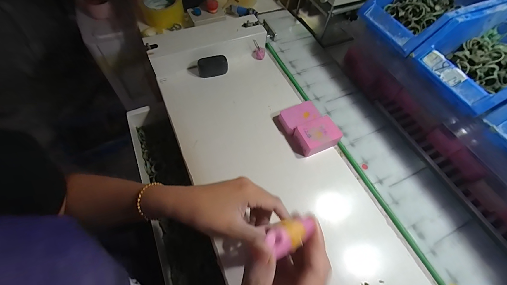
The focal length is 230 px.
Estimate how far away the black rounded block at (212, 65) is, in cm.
48.4
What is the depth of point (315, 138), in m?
0.38
